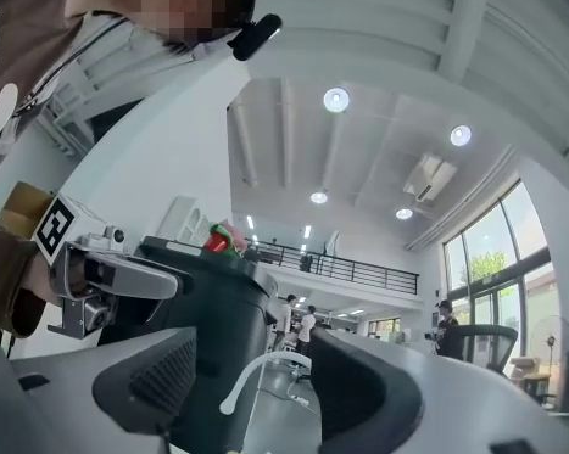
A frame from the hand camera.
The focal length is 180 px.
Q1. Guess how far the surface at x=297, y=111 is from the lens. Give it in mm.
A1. 4367 mm.

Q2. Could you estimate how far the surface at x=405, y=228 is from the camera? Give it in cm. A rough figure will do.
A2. 622 cm.

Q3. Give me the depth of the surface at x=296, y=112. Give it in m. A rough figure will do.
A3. 4.39 m.

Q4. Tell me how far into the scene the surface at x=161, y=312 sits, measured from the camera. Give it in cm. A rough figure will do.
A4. 44 cm.

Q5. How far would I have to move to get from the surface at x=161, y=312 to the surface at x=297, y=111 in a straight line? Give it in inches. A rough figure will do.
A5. 202 in.

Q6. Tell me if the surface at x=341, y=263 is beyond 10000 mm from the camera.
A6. No.

